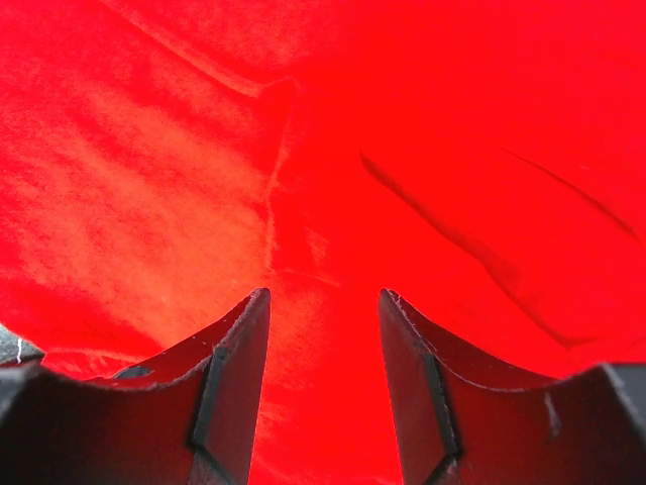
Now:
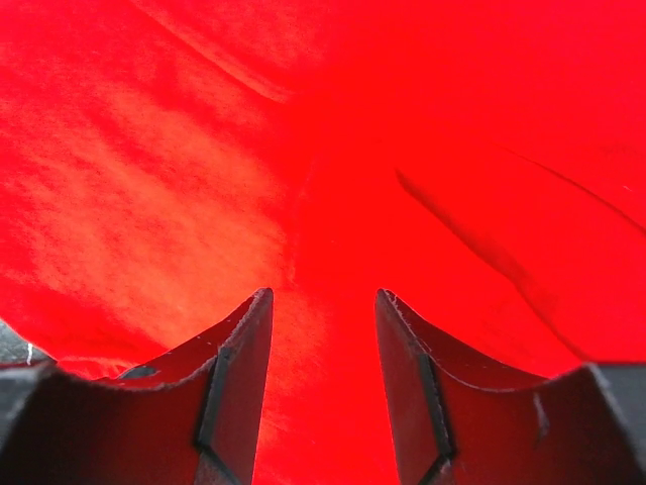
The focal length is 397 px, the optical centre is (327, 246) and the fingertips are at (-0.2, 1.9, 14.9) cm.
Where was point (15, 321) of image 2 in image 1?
[4, 316]
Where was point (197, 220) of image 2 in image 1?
[176, 212]
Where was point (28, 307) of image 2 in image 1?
[17, 302]
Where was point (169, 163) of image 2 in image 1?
[147, 157]
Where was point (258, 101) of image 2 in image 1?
[229, 95]
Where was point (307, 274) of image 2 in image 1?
[284, 261]
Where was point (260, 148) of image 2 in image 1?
[234, 140]
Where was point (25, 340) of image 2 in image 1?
[14, 334]
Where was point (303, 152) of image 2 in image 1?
[275, 142]
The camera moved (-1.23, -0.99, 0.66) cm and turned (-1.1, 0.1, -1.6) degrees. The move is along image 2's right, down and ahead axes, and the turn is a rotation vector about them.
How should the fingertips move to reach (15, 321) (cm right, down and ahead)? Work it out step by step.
Same point in image 1: (4, 316)
Lens distortion: small
Without the rotation = (4, 316) rotated by (1.1, -0.1, 1.6) degrees = (2, 299)
Parallax in y = 299 - 321 = -22 px
Pixels from centre = 299 - 246 = 53 px
Depth = (focal length * move down - pixels from centre * move ahead) / parallax = (397 * (-0.99) - 53 * 0.66) / (-22) = (-393.03 - 34.98) / (-22) = -428.01 / (-22) = 19.5 cm
Right of the camera: about -15.5 cm
Down from the camera: about 3.7 cm
Offset = (right, down, depth) - fingertips = (-15.5, 3.7, 19.5) - (-0.2, 1.9, 14.9) = (-15.3, 1.8, 4.6) cm
Would closing now pinch that exact spot? no
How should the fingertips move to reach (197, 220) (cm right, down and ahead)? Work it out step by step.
Same point in image 1: (176, 212)
Lens distortion: small
Without the rotation = (176, 212) rotated by (1.1, -0.1, 1.6) degrees = (176, 200)
Parallax in x = 176 - 197 = -21 px
Pixels from centre = 176 - 327 = -151 px
Depth = (focal length * move right - pixels from centre * move ahead) / parallax = (397 * (-1.23) - (-151) * 0.66) / (-21) = (-488.31 - (-99.66)) / (-21) = -388.65 / (-21) = 18.5 cm
Right of the camera = (x - centre x) * depth / focal length = (197 - 327) * 18.5 / 397 = -6.1 cm
Down from the camera = (y - centre y) * depth / focal length = (220 - 246) * 18.5 / 397 = -1.2 cm
Offset = (right, down, depth) - fingertips = (-6.1, -1.2, 18.5) - (-0.2, 1.9, 14.9) = (-5.9, -3.1, 3.6) cm
Would closing now pinch that exact spot? no
